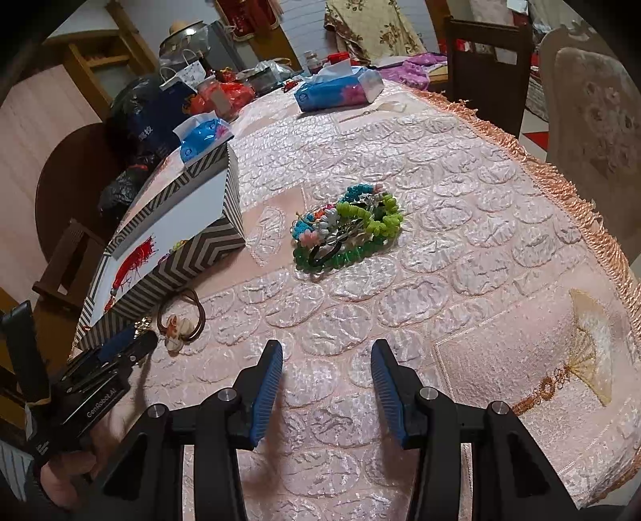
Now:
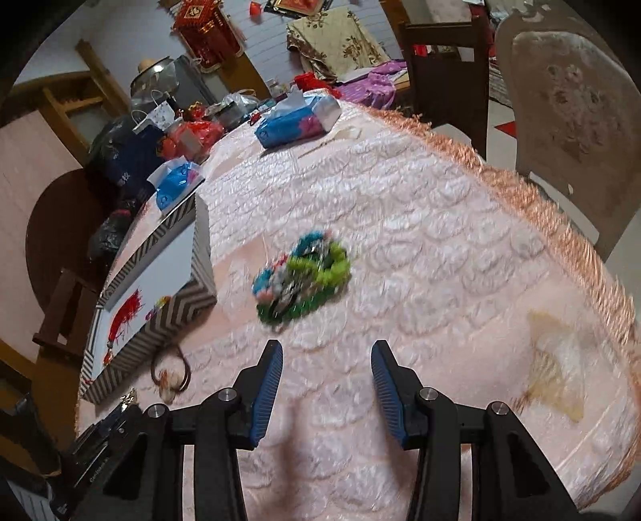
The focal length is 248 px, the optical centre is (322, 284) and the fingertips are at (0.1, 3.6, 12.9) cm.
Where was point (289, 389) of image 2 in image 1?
[326, 342]
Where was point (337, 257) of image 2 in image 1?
[390, 209]
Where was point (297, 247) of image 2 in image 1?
[345, 196]
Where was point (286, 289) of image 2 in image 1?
[332, 235]
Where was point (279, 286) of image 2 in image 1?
[325, 230]
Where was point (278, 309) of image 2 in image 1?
[319, 256]
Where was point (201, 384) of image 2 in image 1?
[216, 334]
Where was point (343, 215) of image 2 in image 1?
[391, 175]
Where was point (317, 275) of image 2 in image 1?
[367, 224]
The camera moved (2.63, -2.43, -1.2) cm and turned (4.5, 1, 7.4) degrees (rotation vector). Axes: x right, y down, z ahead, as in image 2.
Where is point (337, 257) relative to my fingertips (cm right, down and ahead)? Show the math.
Same point in image 1: (390, 209)
Lens distortion: too large to triangulate
Depth ≈ 17.2 cm
Right of the camera = (x − centre x) × depth / focal length = (337 − 322) × 17.2 / 248 = 1.0 cm
Down from the camera = (y − centre y) × depth / focal length = (257 − 284) × 17.2 / 248 = -1.9 cm
From the fingertips = (right, down, depth) − fingertips = (1.0, -1.9, 17.2) − (0.1, 3.6, 12.9) = (0.9, -5.5, 4.3) cm
Between the fingers? no
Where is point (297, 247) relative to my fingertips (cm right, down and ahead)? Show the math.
Same point in image 1: (345, 196)
Lens distortion: small
With the camera's turn undone = (345, 196) rotated by (-4.5, -1, -7.4) degrees = (330, 216)
Disparity in x = 330 − 297 = 33 px
Pixels from centre = 330 − 322 = 8 px
Depth = (focal length × move right − pixels from centre × move ahead) / disparity = (248 × 2.63 − 8 × (-1.2)) / 33 = (652.24 − (-9.6)) / 33 = 661.84 / 33 = 20.1 cm
Right of the camera = (x − centre x) × depth / focal length = (297 − 322) × 20.1 / 248 = -2.0 cm
Down from the camera = (y − centre y) × depth / focal length = (247 − 284) × 20.1 / 248 = -3.0 cm
From the fingertips = (right, down, depth) − fingertips = (-2.0, -3.0, 20.1) − (0.1, 3.6, 12.9) = (-2.1, -6.6, 7.2) cm
Between the fingers? no
